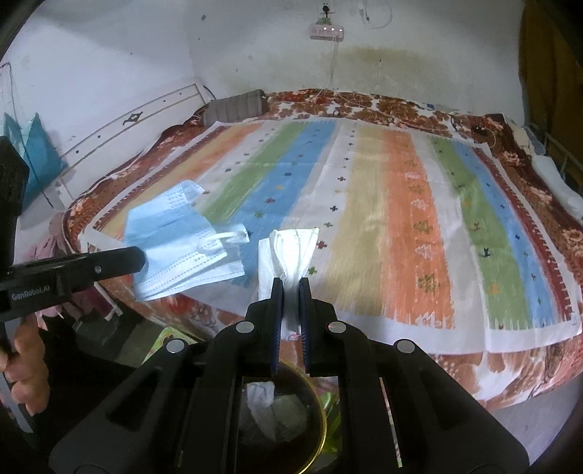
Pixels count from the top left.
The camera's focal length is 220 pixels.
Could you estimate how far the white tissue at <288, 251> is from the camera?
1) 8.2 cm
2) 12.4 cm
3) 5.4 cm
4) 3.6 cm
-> 2
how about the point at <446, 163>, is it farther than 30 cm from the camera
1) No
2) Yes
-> 2
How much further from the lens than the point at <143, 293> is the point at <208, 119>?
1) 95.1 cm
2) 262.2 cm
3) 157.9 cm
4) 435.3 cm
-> 1
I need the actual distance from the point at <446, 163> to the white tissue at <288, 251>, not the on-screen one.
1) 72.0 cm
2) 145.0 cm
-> 1
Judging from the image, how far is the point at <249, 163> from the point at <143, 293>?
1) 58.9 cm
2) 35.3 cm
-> 1
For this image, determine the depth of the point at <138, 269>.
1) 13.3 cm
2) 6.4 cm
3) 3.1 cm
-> 1
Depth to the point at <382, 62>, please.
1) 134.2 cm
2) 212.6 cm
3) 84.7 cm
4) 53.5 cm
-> 3
